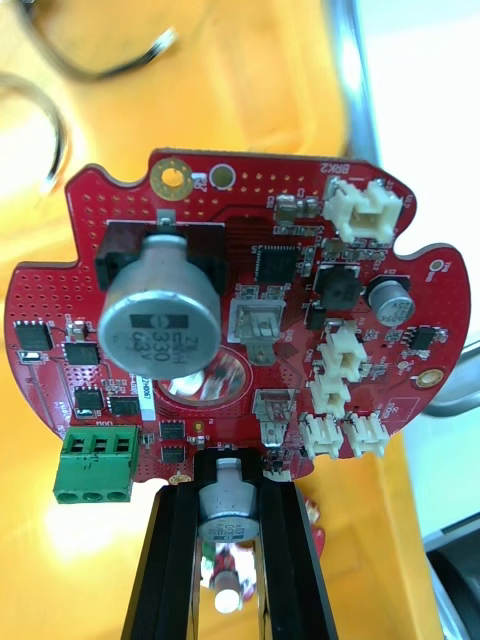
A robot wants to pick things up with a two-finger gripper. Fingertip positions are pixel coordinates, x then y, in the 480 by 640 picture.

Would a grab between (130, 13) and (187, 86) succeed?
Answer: Yes

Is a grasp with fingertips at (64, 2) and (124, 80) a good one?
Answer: No

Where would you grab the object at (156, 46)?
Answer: [[139, 16], [184, 79]]

